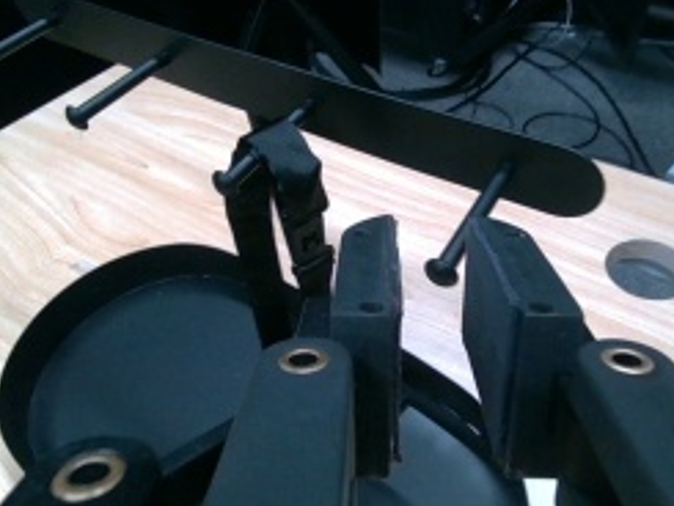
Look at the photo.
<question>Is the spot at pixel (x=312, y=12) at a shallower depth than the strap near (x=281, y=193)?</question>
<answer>no</answer>
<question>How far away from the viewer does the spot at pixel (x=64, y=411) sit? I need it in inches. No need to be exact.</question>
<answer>Approximately 13 inches.</answer>
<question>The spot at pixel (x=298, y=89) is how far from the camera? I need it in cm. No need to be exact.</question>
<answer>Looks like 19 centimetres.</answer>
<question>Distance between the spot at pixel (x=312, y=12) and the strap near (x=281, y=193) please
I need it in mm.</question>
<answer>Straight line: 1416 millimetres.</answer>
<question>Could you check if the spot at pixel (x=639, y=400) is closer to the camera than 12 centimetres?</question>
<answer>yes</answer>
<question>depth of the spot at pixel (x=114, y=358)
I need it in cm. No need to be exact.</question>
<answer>Roughly 36 centimetres from the viewpoint.</answer>
